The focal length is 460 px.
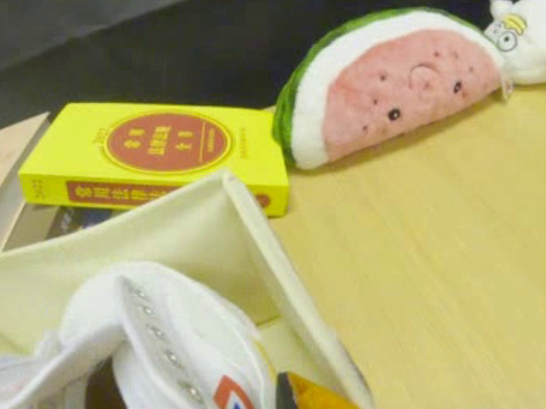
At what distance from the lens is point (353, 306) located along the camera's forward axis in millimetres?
334

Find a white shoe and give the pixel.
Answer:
(177,356)

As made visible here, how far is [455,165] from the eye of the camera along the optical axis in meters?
0.46

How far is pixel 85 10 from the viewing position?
0.60 metres

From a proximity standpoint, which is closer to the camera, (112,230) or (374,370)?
(112,230)

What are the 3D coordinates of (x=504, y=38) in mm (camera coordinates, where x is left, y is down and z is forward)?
(-320, -255, 526)

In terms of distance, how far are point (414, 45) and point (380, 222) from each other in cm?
22.3

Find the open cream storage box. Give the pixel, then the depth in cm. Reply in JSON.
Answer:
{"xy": [4, 299], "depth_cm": 23.5}

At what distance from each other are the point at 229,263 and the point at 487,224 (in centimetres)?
24.6

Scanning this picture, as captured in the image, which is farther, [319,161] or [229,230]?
[319,161]

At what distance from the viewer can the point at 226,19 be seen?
662mm

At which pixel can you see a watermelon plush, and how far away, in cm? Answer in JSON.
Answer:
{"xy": [394, 79], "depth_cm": 44.9}

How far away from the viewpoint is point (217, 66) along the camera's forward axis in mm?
705

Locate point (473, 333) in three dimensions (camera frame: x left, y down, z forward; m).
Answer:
(-0.140, 0.105, 0.285)

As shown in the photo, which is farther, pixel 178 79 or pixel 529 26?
pixel 178 79

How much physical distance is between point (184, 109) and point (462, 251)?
1.190 feet

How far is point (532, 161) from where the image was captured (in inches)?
17.16

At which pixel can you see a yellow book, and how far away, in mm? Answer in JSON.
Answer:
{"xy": [161, 153], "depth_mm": 441}

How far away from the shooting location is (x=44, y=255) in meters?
0.23

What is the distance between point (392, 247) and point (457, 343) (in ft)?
0.40

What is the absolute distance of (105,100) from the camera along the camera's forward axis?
27.11 inches
